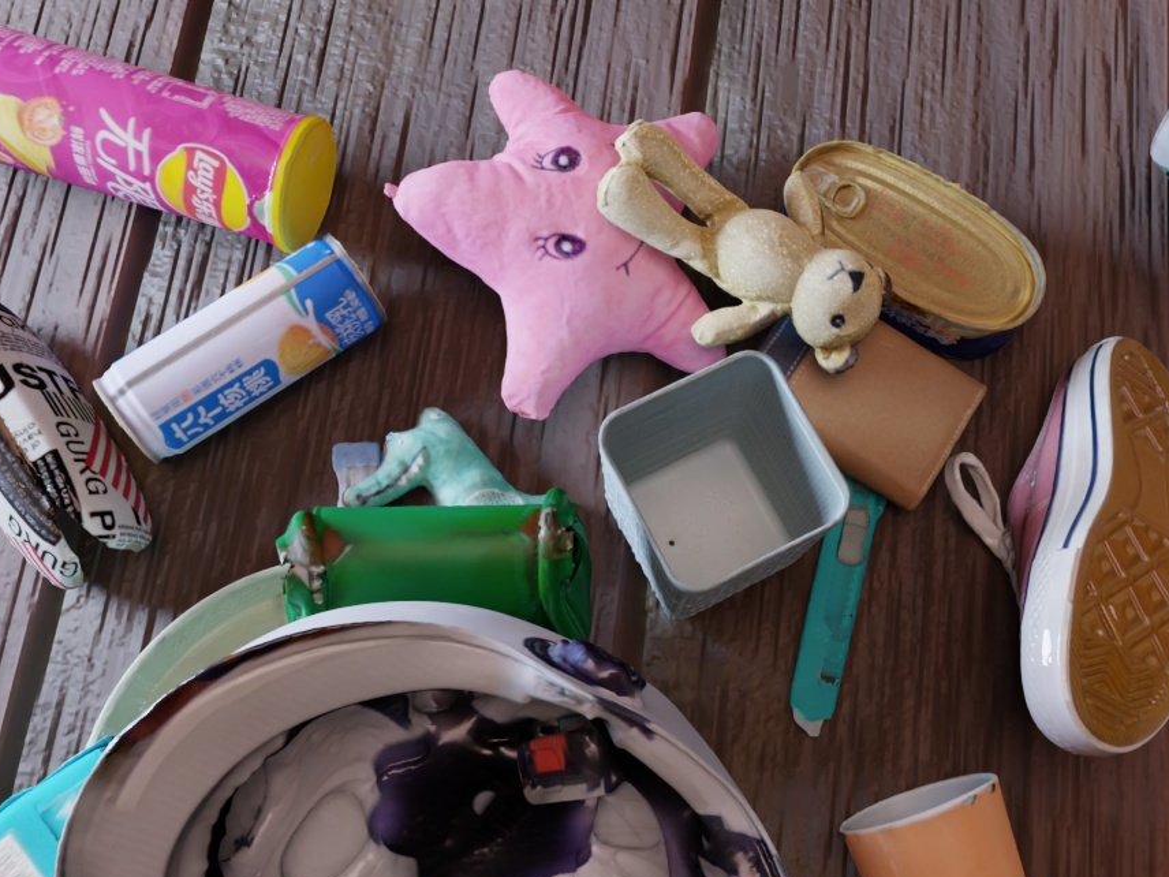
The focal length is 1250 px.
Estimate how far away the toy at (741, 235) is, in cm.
61.5
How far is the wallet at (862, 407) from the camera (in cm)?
65.9
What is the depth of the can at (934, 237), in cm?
68.0
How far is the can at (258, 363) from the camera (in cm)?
62.5
